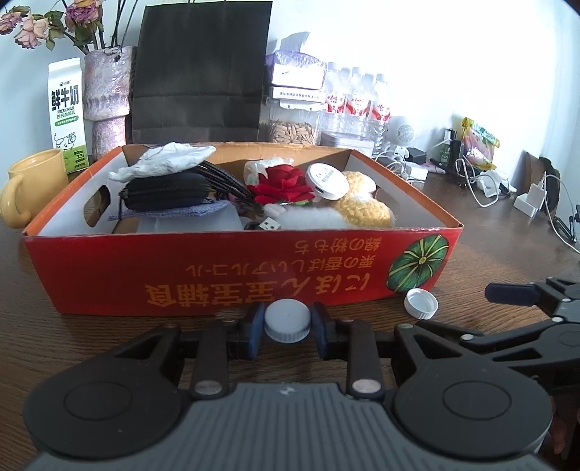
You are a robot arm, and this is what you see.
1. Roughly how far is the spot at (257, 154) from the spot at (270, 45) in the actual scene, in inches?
13.8
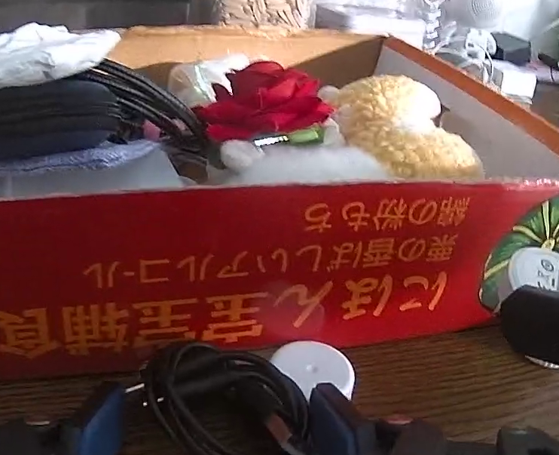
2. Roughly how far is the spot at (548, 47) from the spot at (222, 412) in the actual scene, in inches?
30.1
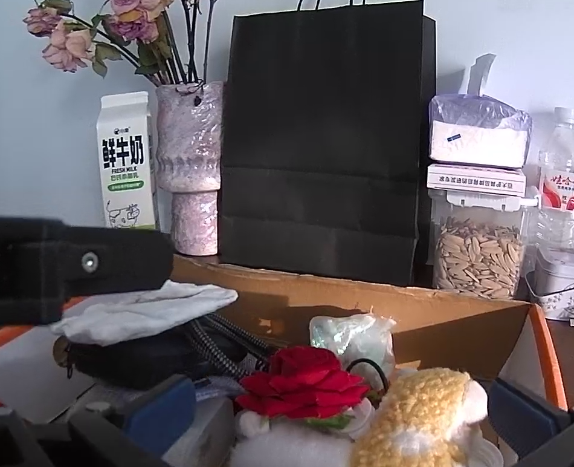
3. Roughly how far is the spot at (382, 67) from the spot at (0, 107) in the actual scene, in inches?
41.0
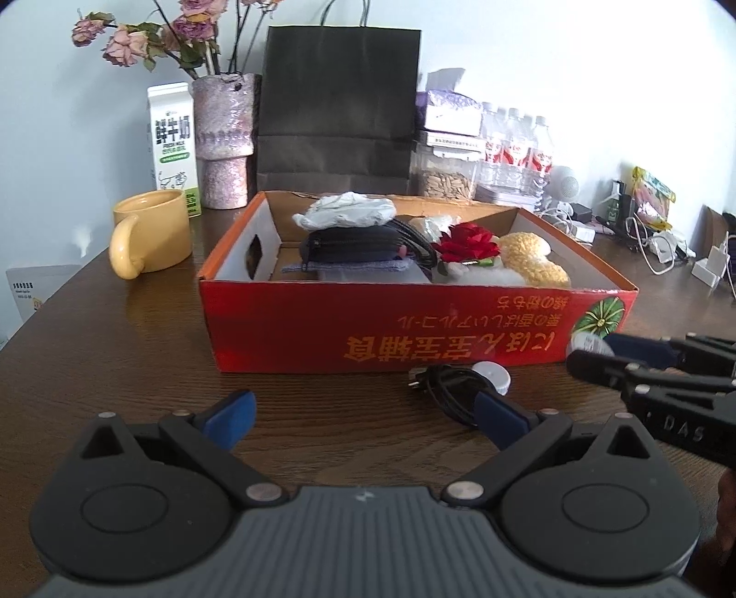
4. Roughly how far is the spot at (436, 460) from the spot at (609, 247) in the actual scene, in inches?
25.3
